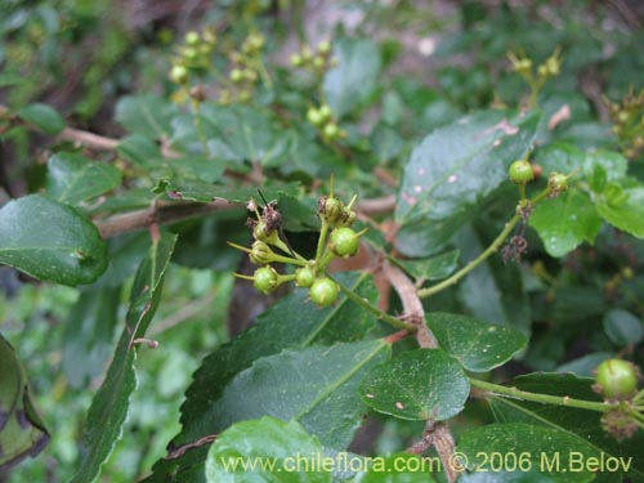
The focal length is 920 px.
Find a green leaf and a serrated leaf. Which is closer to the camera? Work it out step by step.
Green leaf: at (457, 175), depth ≈ 23.4 cm
Serrated leaf: at (303, 389), depth ≈ 18.7 cm
Depths: 18.7 < 23.4
Answer: serrated leaf
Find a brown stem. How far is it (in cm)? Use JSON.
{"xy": [157, 217], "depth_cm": 22.7}
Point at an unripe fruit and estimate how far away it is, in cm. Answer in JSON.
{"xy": [616, 379], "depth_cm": 15.6}
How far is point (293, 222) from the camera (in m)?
0.22
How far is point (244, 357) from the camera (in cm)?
20.6
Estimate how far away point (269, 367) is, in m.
0.19
